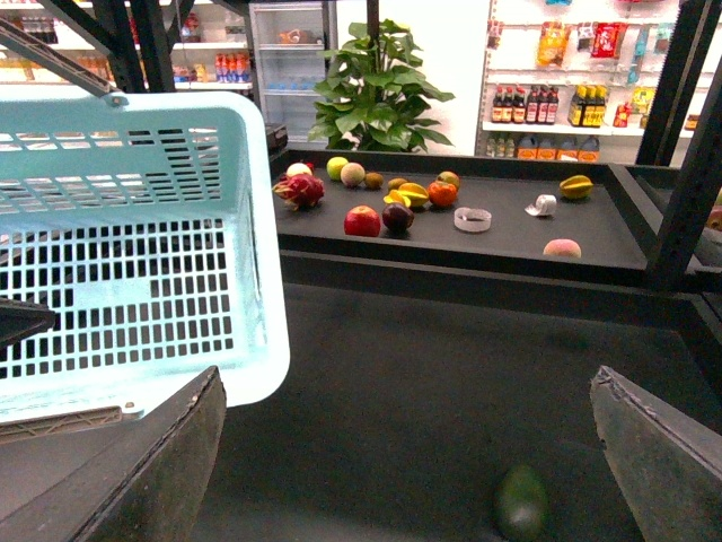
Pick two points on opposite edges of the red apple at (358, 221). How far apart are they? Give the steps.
Real span ~ 9.2 cm
Opposite edges: (344, 221), (380, 221)
Span in pixels = 380 - 344 = 36 px
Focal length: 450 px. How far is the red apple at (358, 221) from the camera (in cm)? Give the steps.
Distance = focal length * real span / span in pixels = 450 * 9.2 / 36 = 115.0 cm
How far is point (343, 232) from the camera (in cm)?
120.8
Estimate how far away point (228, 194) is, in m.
0.511
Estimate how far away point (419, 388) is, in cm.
71.4
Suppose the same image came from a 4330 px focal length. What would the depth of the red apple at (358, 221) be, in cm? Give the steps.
Distance = focal length * real span / span in pixels = 4330 * 9.2 / 36 = 1106.6 cm
